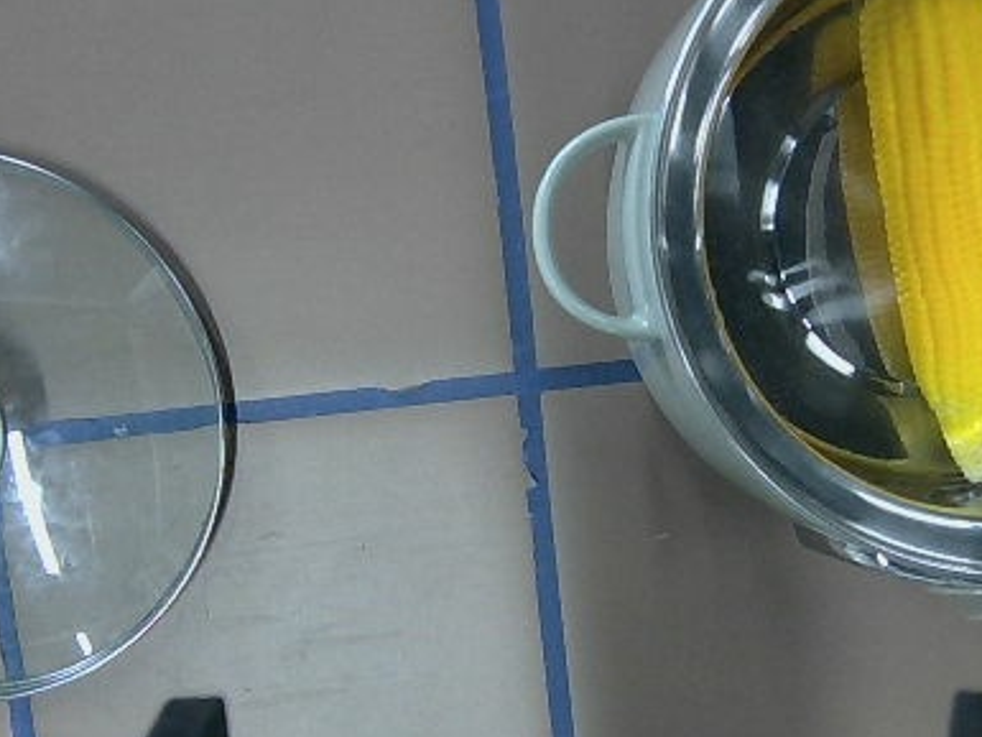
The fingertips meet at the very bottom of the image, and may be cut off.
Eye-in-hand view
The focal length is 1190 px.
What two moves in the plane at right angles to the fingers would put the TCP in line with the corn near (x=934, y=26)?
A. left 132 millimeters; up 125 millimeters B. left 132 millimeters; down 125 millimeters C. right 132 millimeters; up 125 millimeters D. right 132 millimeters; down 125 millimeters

C

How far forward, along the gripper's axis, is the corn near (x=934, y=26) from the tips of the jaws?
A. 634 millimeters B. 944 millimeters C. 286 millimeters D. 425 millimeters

C

